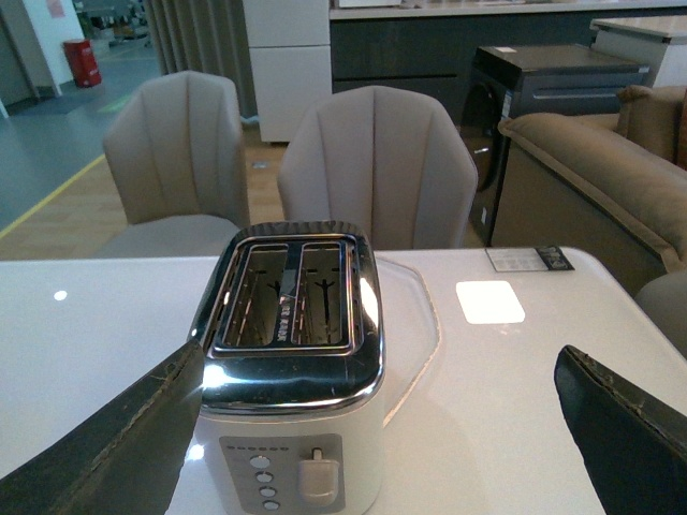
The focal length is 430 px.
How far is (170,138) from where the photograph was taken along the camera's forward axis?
1.381 meters

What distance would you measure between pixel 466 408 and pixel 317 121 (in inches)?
32.14

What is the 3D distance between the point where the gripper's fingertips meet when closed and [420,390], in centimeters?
44.0

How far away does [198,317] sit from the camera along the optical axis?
13.61 inches

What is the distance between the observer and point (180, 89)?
1.341m

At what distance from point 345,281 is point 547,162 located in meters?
1.314

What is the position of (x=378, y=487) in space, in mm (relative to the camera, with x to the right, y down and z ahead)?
(31, 203, 383)

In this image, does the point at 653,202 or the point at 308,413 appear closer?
the point at 308,413

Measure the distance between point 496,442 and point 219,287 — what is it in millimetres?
332

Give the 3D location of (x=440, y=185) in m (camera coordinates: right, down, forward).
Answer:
(0.245, -0.196, 1.078)

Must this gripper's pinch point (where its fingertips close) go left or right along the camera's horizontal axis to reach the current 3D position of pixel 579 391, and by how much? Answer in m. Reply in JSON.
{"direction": "right", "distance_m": 0.043}

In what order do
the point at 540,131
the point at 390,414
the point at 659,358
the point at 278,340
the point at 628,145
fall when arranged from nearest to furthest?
1. the point at 278,340
2. the point at 390,414
3. the point at 659,358
4. the point at 628,145
5. the point at 540,131

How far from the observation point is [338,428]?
0.282 meters

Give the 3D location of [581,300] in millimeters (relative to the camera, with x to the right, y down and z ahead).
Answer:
(365, 59, 652)

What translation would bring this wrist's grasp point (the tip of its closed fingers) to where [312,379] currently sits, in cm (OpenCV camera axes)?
(-2.8, 5.6, 18.5)

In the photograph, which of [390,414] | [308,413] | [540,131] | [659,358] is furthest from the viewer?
[540,131]

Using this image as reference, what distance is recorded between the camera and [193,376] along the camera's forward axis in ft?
0.304

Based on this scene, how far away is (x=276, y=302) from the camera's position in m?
0.427

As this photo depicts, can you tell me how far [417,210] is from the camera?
3.778ft

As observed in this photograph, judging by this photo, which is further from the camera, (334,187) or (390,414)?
(334,187)

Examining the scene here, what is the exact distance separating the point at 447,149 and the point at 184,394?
3.450 feet

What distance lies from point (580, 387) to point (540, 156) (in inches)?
62.42

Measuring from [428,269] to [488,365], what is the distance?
217 mm

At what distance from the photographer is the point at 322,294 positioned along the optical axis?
0.463 m

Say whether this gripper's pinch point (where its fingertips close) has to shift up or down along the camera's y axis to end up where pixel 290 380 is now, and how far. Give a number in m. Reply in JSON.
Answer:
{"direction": "down", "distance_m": 0.056}

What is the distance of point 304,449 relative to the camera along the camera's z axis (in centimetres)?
28.9

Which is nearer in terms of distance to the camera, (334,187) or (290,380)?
(290,380)
